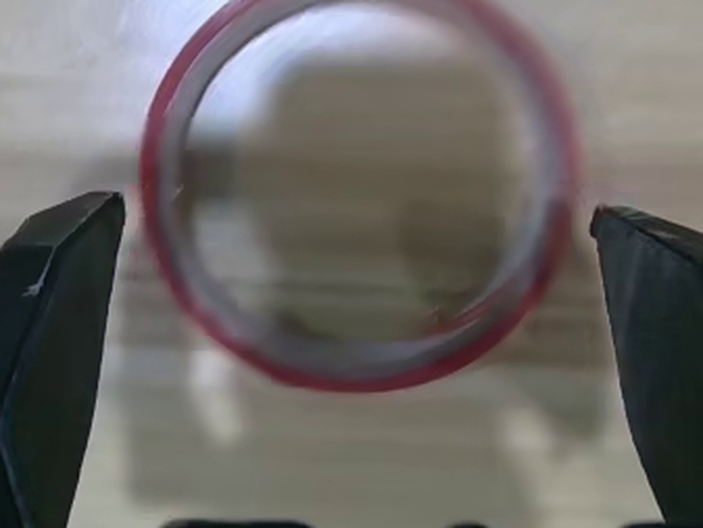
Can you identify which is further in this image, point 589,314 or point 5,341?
point 589,314

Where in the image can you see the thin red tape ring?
(174, 286)

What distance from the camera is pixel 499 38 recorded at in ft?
0.602

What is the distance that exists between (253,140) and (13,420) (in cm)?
11.4

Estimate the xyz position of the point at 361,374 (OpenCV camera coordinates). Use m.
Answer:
(0.002, 0.025, 0.191)

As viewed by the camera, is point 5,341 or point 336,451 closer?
point 5,341

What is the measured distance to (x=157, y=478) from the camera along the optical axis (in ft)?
0.643

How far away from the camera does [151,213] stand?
18.4cm

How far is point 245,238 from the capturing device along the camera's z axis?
7.42 inches

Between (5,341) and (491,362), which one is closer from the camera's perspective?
(5,341)

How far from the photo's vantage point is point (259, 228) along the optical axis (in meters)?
0.189

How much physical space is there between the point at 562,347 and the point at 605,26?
74 mm

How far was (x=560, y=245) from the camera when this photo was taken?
190 mm

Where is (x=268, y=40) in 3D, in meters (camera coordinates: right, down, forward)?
(-0.019, -0.050, 0.179)

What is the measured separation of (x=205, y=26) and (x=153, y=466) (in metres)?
0.103

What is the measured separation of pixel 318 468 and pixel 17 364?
12.5 cm

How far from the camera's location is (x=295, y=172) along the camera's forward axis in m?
0.188

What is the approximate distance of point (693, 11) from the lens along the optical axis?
185mm
